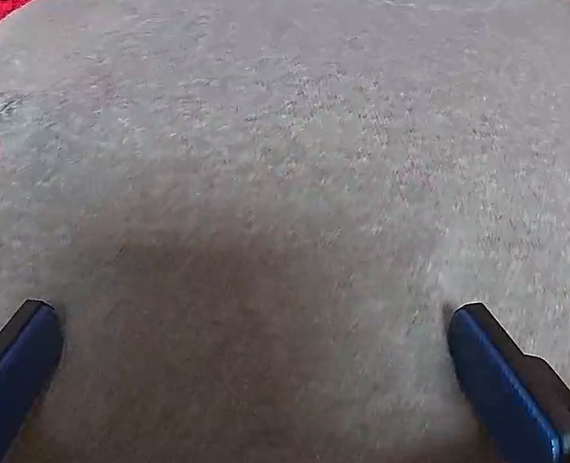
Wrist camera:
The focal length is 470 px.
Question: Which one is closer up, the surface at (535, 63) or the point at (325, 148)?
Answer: The point at (325, 148)

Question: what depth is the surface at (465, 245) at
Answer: 5.1 inches

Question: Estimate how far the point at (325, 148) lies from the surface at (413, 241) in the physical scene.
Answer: 1.8 inches

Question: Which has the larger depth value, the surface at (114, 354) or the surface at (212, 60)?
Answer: The surface at (212, 60)

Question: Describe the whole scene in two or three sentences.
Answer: A grey, slightly fuzzy surface that looks like fabric fills almost the entire view. Two dark blue and black gripper fingers reach in from the lower left and lower right edges. A small patch of bright red shows in the top left corner.

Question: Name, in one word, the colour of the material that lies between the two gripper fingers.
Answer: Grey

